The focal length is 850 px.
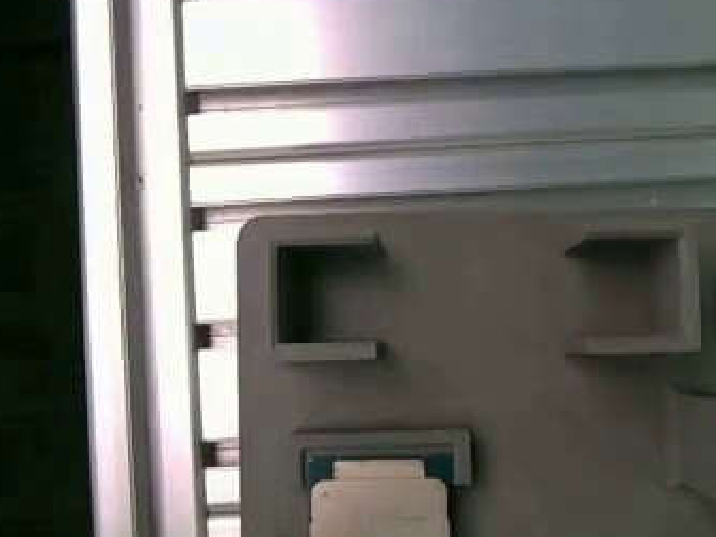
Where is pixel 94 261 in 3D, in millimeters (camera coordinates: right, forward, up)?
(-88, 292, 2)

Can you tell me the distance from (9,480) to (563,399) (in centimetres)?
102.8

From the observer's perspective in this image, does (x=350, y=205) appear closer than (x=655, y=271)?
No

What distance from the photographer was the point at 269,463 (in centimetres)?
27.9

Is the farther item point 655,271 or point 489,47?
point 489,47

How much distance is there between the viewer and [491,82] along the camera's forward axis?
0.290 meters

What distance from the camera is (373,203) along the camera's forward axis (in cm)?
29.0

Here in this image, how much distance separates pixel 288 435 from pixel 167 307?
0.060 meters

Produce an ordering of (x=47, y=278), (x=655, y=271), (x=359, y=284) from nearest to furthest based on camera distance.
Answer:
1. (x=655, y=271)
2. (x=359, y=284)
3. (x=47, y=278)

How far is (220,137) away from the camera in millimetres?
295

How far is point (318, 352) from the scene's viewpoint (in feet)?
0.792

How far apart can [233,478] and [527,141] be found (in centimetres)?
15.1

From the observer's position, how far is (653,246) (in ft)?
0.832

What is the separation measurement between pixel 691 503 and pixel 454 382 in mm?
88

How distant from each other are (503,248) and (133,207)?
0.126 metres

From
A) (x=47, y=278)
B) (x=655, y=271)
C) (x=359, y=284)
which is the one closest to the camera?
(x=655, y=271)

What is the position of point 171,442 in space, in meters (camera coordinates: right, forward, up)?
(-0.062, 0.288, -0.059)

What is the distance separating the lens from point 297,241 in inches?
9.64

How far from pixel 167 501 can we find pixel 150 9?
0.550ft

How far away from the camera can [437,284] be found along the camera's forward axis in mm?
280

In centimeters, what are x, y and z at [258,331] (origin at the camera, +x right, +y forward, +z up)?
(-3.2, 28.3, -2.1)

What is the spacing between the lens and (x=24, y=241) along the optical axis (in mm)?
1149

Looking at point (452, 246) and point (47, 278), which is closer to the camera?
point (452, 246)
